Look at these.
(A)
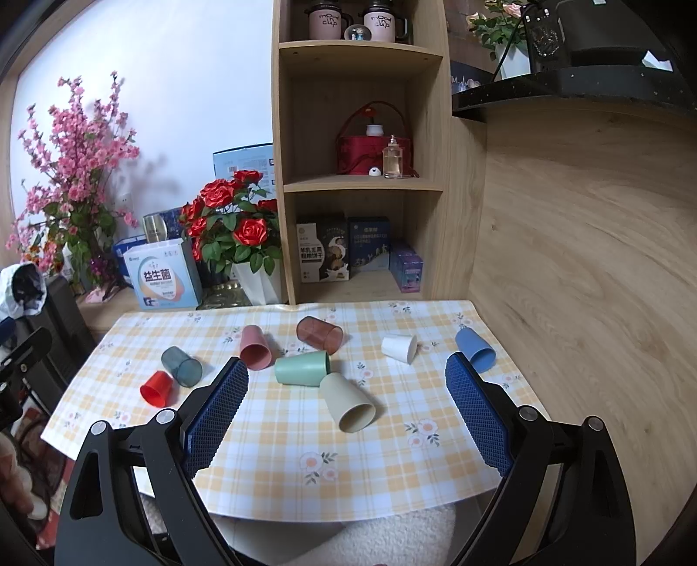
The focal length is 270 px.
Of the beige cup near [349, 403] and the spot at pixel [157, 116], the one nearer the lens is the beige cup near [349, 403].
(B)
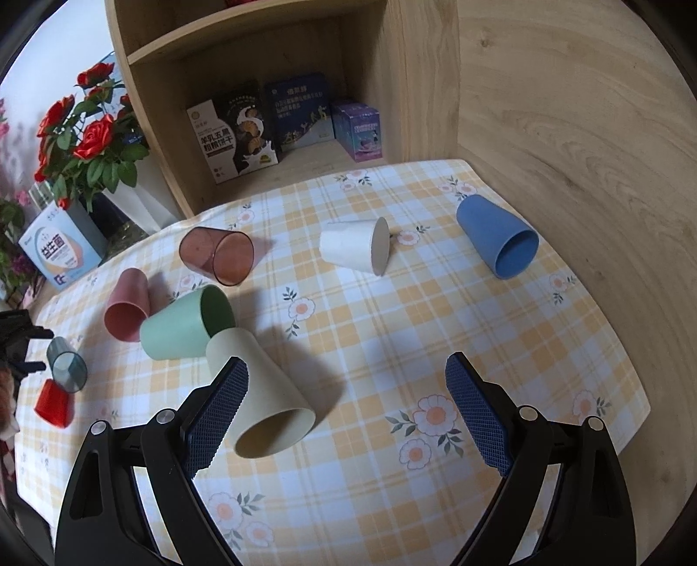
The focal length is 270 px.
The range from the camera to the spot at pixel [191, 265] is 0.327 m.
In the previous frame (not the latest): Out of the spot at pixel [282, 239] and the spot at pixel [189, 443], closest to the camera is the spot at pixel [189, 443].
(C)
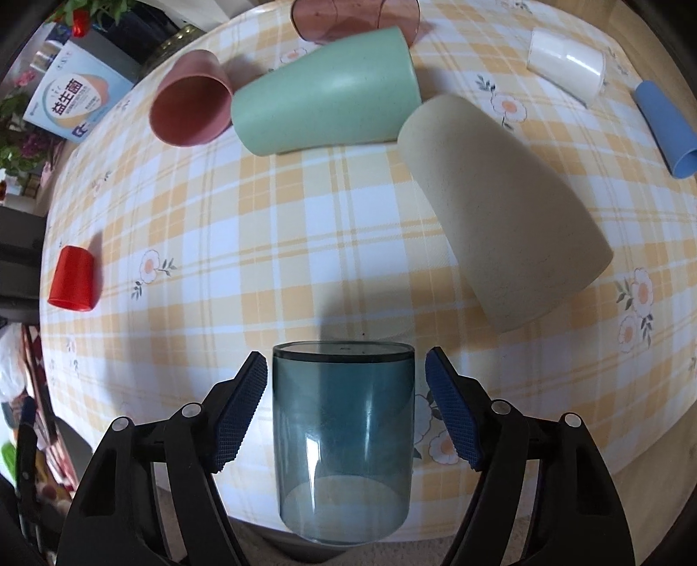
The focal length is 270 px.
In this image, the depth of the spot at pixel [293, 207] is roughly 0.167 m.
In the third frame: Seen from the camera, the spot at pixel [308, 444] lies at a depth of 0.090 m.
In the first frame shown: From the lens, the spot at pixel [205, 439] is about 0.070 m away.
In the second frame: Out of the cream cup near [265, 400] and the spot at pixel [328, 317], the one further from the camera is the spot at pixel [328, 317].
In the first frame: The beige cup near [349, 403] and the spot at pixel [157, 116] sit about 1.247 m from each other.
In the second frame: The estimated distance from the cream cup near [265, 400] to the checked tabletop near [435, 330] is 0.178 m.
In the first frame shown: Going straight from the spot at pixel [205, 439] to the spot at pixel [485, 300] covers 0.780 m.
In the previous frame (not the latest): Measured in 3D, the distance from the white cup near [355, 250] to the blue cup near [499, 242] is 0.159 m.
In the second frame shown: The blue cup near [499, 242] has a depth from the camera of 0.256 m.
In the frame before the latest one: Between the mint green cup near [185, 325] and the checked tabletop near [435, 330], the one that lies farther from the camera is the checked tabletop.
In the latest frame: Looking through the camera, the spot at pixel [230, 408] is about 0.075 m away.
